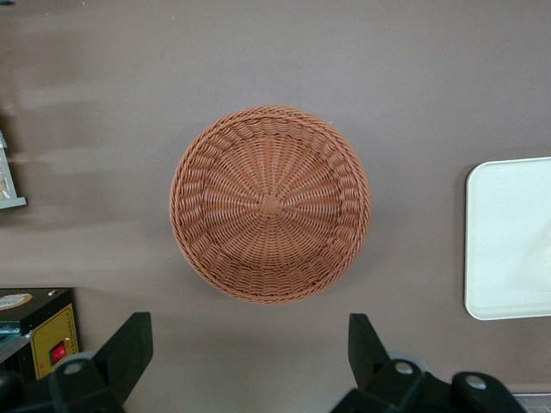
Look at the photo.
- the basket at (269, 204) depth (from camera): 0.525 m
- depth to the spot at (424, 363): 0.584 m
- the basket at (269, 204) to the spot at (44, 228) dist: 0.382 m
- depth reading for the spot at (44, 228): 0.555 m
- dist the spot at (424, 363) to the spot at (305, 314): 0.229 m
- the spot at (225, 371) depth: 0.594 m
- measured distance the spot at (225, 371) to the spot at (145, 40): 0.561 m
